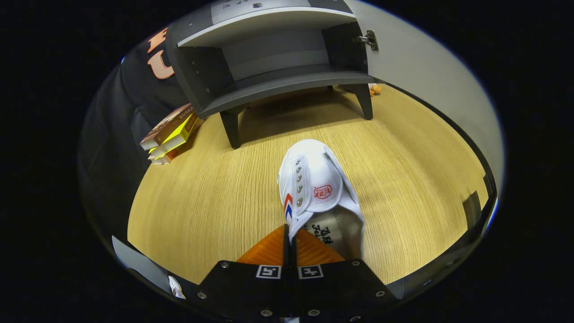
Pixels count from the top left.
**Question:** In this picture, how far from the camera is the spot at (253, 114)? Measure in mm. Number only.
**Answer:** 438

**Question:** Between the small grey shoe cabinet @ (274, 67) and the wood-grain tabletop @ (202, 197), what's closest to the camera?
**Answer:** wood-grain tabletop

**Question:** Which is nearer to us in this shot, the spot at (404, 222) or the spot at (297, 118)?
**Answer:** spot at (404, 222)

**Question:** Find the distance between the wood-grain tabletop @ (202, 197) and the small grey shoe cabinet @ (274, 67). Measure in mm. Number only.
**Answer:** 548

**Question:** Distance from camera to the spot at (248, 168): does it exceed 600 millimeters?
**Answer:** no

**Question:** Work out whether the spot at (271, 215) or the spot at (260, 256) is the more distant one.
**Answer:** spot at (271, 215)

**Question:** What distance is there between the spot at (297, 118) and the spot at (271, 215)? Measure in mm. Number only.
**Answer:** 281

